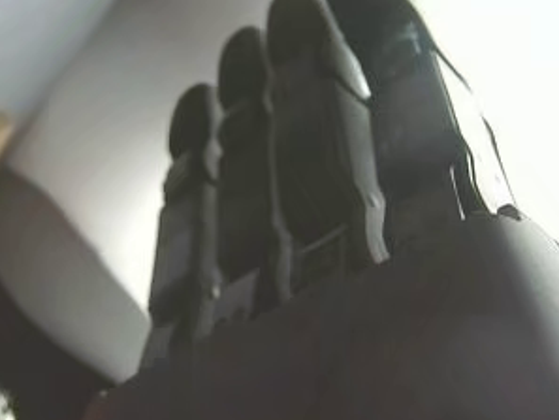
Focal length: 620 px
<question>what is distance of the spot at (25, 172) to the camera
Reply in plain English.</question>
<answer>The distance from the camera to the spot at (25, 172) is 471 millimeters.</answer>
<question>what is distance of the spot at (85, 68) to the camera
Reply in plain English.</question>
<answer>The distance from the camera to the spot at (85, 68) is 410 millimeters.</answer>
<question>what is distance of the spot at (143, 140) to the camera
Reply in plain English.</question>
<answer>The distance from the camera to the spot at (143, 140) is 426 millimeters.</answer>
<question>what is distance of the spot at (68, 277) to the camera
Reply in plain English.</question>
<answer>The distance from the camera to the spot at (68, 277) is 525 millimeters.</answer>
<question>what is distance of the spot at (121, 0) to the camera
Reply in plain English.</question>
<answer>The distance from the camera to the spot at (121, 0) is 380 millimeters.</answer>
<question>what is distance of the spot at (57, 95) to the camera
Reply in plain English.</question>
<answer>The distance from the camera to the spot at (57, 95) is 426 millimeters.</answer>
